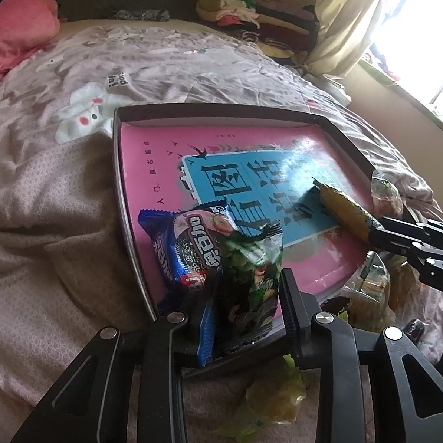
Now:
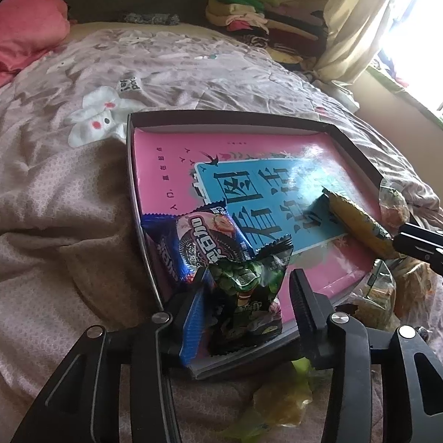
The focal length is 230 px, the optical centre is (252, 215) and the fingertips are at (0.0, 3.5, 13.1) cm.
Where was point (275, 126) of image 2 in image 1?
[265, 119]
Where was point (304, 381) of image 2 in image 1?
[297, 376]
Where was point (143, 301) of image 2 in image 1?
[129, 297]
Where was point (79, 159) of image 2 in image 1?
[65, 155]
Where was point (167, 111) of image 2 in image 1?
[155, 104]
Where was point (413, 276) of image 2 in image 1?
[407, 268]
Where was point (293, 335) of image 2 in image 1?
[280, 333]
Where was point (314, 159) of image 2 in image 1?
[304, 151]
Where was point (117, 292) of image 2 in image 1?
[103, 289]
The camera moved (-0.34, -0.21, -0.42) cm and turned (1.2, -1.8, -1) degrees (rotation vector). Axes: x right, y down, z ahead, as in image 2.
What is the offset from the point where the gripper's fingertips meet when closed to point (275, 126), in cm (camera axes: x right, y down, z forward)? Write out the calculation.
In image 1: (265, 119)
Lens distortion: small
Corrected for the turn = (265, 119) rotated by (-1.2, 1.8, 1) degrees = (274, 125)
Shift in x = 274 - 275 = -1 px, too small to triangulate
Estimated depth ≈ 29.3 cm
Right of the camera ≈ 3.1 cm
Down from the camera ≈ -12.0 cm
From the fingertips = (right, down, depth) - fingertips = (3.1, -12.0, 29.3) - (0.0, 3.5, 13.1) = (3.1, -15.5, 16.2) cm
Between the fingers? no
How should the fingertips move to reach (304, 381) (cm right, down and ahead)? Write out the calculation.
In image 1: (297, 376)
Lens distortion: too large to triangulate
Estimated depth ≈ 9.2 cm
Right of the camera ≈ 2.6 cm
Down from the camera ≈ 8.4 cm
From the fingertips = (right, down, depth) - fingertips = (2.6, 8.4, 9.2) - (0.0, 3.5, 13.1) = (2.6, 4.9, -3.9) cm
Between the fingers? no
